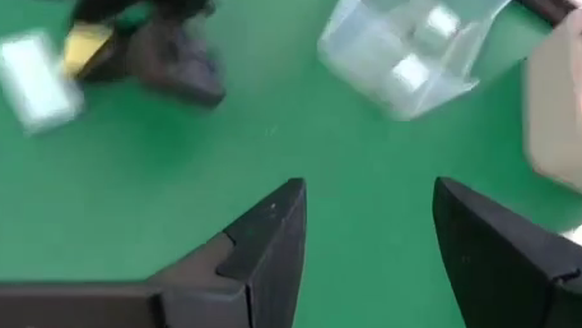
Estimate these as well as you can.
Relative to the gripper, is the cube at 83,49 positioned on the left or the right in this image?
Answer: left
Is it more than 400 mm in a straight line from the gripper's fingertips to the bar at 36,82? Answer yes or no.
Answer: no
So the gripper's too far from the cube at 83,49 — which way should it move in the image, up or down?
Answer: up
